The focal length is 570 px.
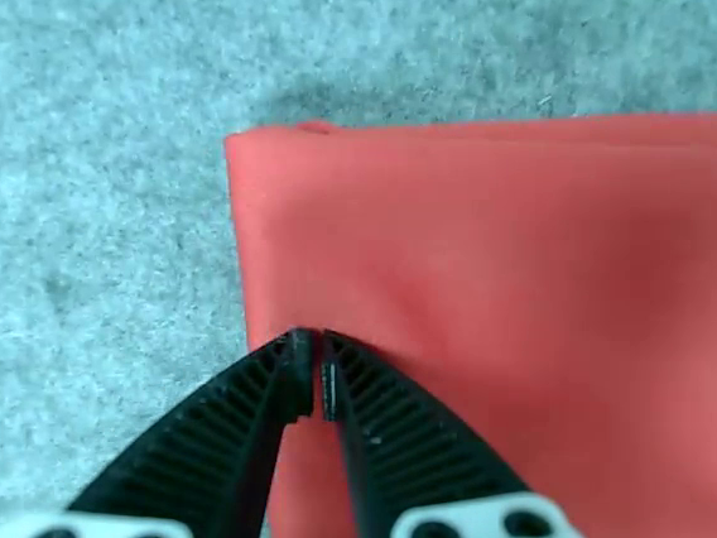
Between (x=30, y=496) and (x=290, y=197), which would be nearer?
(x=290, y=197)

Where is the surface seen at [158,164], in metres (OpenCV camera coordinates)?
(-0.044, -0.023, 0.124)

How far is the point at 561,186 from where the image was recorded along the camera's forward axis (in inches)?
4.84

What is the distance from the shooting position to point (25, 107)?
11.7 cm

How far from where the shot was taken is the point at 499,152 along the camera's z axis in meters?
0.119

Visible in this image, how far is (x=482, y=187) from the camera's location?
0.399 ft

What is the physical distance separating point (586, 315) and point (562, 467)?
0.041 metres

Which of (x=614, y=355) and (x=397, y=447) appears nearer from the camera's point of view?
(x=397, y=447)

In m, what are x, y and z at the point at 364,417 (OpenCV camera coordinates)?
(0.001, 0.026, 0.103)

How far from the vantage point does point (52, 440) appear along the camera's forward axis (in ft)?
0.461

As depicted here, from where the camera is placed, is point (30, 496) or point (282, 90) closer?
point (282, 90)

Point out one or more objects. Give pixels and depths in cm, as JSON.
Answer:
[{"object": "red shirt", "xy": [500, 311], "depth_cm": 13.2}]

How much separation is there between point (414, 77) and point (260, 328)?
0.066 meters

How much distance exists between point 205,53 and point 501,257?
7.7 cm

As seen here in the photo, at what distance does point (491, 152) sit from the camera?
0.118 meters

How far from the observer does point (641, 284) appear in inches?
5.16

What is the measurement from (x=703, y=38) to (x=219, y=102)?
0.347ft

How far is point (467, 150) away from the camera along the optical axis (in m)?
0.118
